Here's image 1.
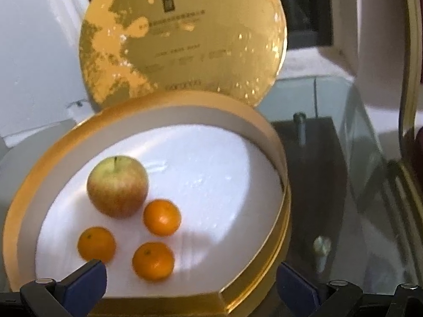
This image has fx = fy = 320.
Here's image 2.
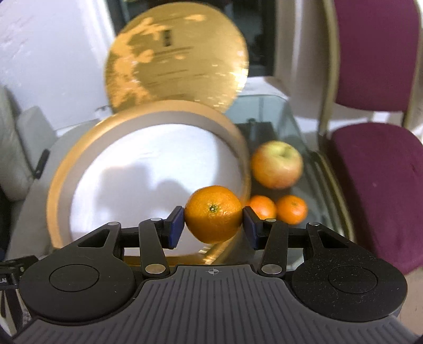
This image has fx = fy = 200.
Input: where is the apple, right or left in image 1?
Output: Left
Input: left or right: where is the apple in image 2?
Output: Right
